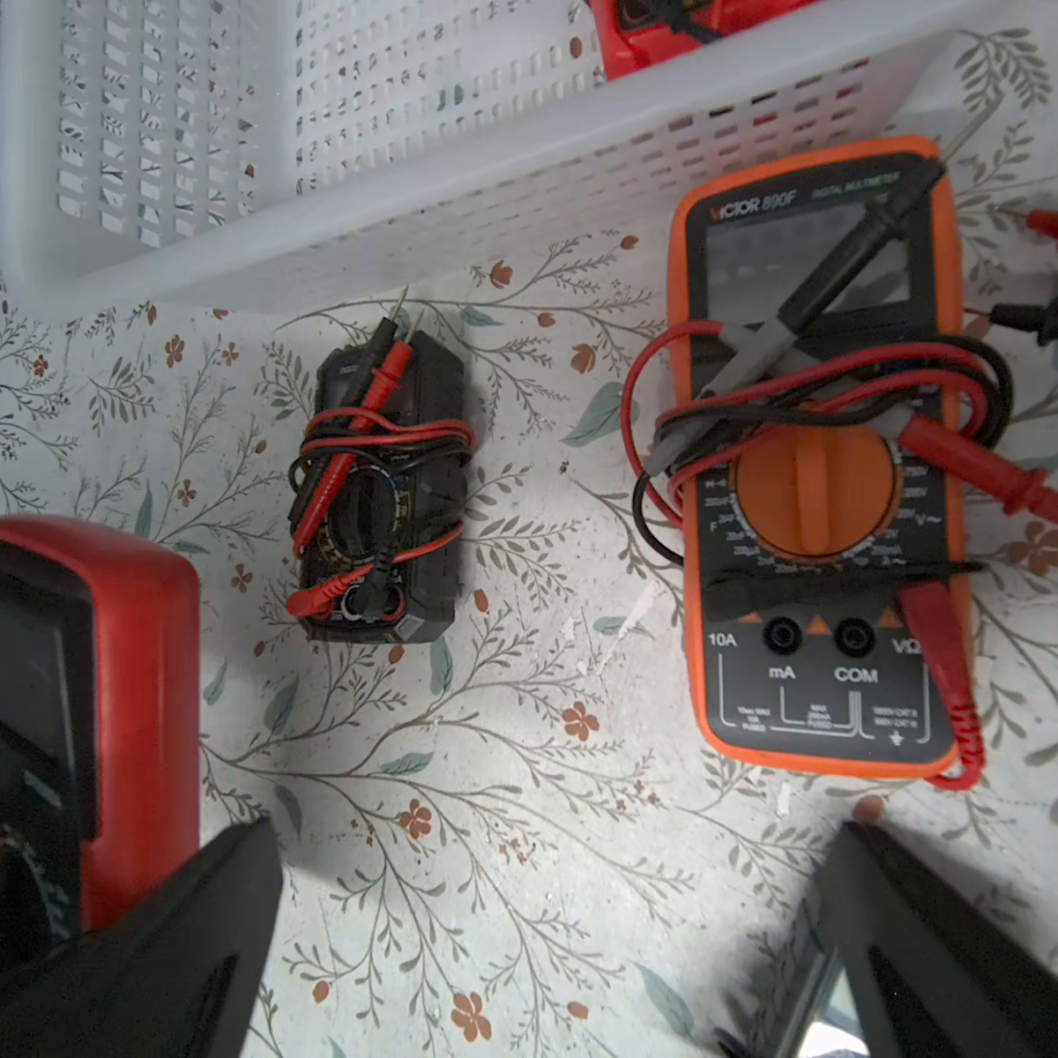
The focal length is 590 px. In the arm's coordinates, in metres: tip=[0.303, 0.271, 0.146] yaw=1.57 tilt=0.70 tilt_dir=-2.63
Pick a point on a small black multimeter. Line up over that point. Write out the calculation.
Small black multimeter: at (385, 494)
Where the gripper would land: (706, 715)
Offset right in the image ≈ -0.122 m
Offset up in the image ≈ 0.080 m
Image right, in the arm's axes = (cos(yaw), sin(yaw)) = (cos(1.57), sin(1.57)) = (0.001, 1.000)
Image up, in the arm's axes = (-sin(yaw), cos(yaw)) = (-1.000, 0.001)
Move = offset right × image right + offset up × image up = -0.122 × (0.001, 1.000) + 0.080 × (-1.000, 0.001) = (-0.080, -0.122) m
New position = tip + move = (0.303, 0.271) + (-0.080, -0.122) = (0.223, 0.149) m
Length of the move = √((-0.080)² + (-0.122)²) = 0.146 m
Lined up before moving (within 0.02 m)? 0.146 ≥ 0.02, so no
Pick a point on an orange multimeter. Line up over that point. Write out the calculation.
Orange multimeter: at (817, 476)
Where the gripper would land: (706, 715)
Offset right in the image ≈ 0.041 m
Offset up in the image ≈ 0.073 m
Image right, in the arm's axes = (cos(yaw), sin(yaw)) = (cos(1.57), sin(1.57)) = (0.001, 1.000)
Image up, in the arm's axes = (-sin(yaw), cos(yaw)) = (-1.000, 0.001)
Move = offset right × image right + offset up × image up = 0.041 × (0.001, 1.000) + 0.073 × (-1.000, 0.001) = (-0.073, 0.041) m
New position = tip + move = (0.303, 0.271) + (-0.073, 0.041) = (0.230, 0.312) m
Length of the move = √((-0.073)² + 0.041²) = 0.084 m
Lined up before moving (within 0.02 m)? 0.084 ≥ 0.02, so no
